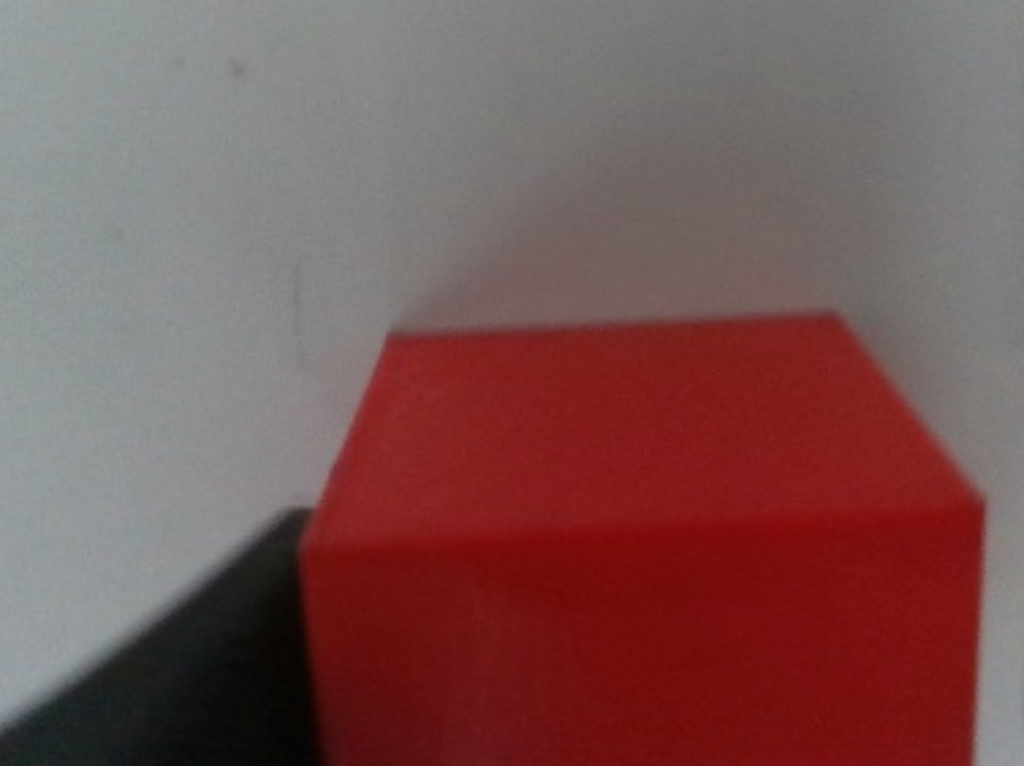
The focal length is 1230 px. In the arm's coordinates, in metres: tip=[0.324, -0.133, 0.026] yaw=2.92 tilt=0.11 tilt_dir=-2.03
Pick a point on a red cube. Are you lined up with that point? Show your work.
Red cube: pixel (639, 544)
Where the gripper would land: (702, 610)
Error right in the picture: about -0.006 m
Error up in the picture: about 0.017 m
Picture right, in the arm's axes = (cos(yaw), sin(yaw)) = (cos(2.92), sin(2.92)) = (-0.976, 0.220)
Picture up, in the arm's axes = (-sin(yaw), cos(yaw)) = (-0.220, -0.976)
Move = error right * picture right + error up * picture up = -0.006 * (-0.976, 0.220) + 0.017 * (-0.220, -0.976) = (0.002, -0.018) m
Goal = tip + move = (0.324, -0.133) + (0.002, -0.018) = (0.326, -0.151) m
Distance to move = sqrt(0.002^2 + (-0.018)^2) = 0.018 m
Lined up (within 0.02 m)? 0.018 < 0.02, so yes
